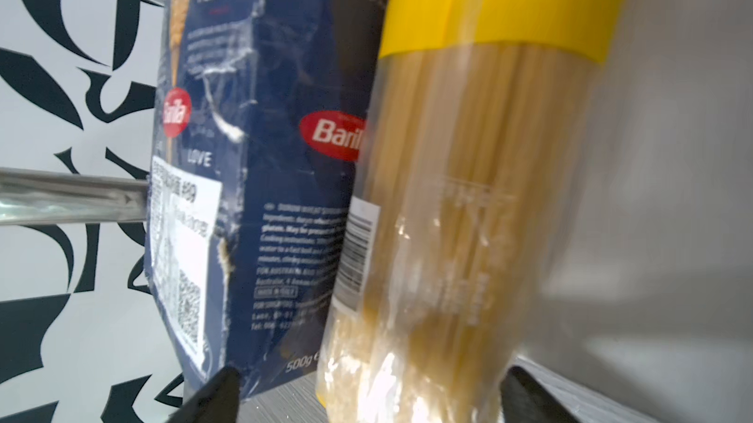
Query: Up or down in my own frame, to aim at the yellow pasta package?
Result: up
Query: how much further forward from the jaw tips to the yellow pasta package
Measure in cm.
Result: 2.3
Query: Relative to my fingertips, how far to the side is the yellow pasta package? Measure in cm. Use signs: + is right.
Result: 2.9
